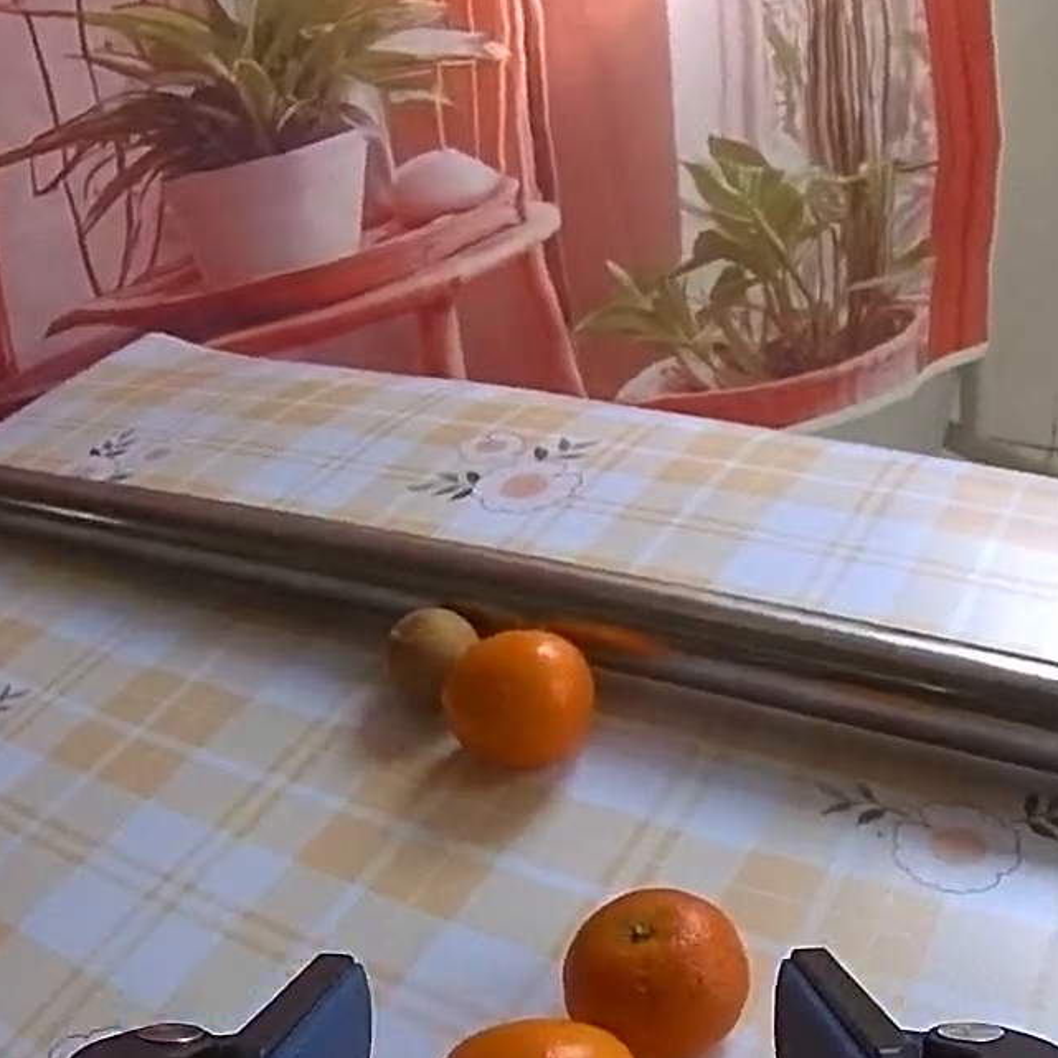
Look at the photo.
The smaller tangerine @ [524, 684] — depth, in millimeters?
313 mm
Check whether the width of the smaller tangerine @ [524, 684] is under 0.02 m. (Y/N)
N
